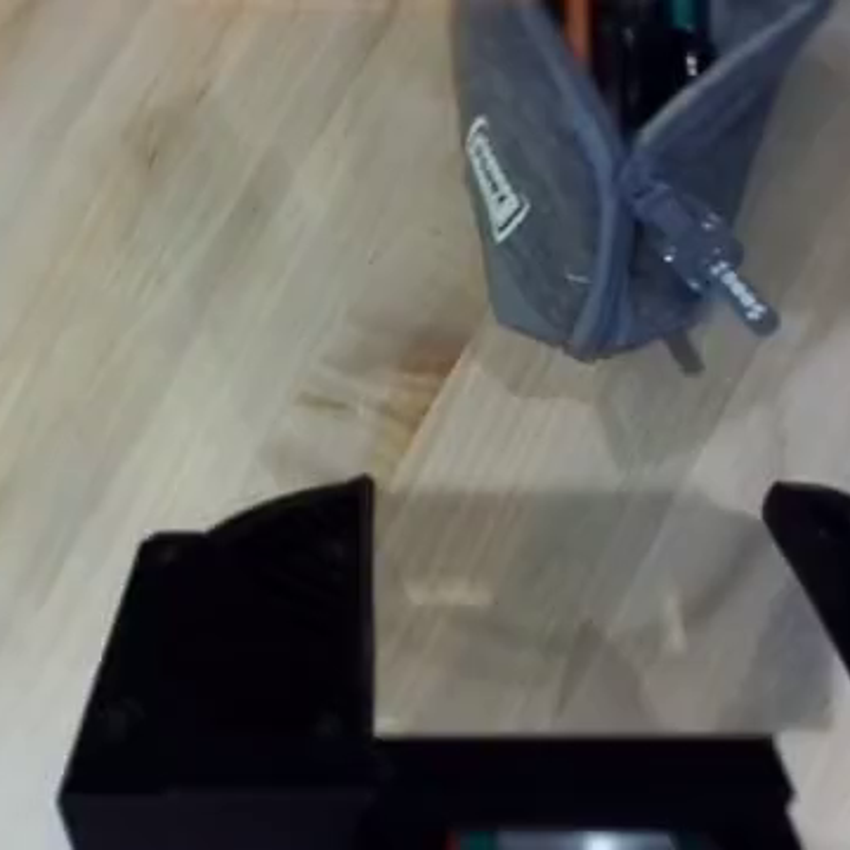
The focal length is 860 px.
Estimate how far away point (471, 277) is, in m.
0.322
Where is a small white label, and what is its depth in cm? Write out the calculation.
Location: (508, 208)
Edge pixels: (478, 116), (513, 229)
Apparent size = sqrt((513 - 478)^2 + (229 - 116)^2) = 118 px
Actual size ≈ 3.7 cm
Depth = focal length * actual size / apparent size = 860 * 3.7 / 118 = 27.0 cm
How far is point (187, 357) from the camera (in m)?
0.327
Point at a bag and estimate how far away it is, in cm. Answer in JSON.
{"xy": [607, 208], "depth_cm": 24.2}
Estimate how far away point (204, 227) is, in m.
0.334
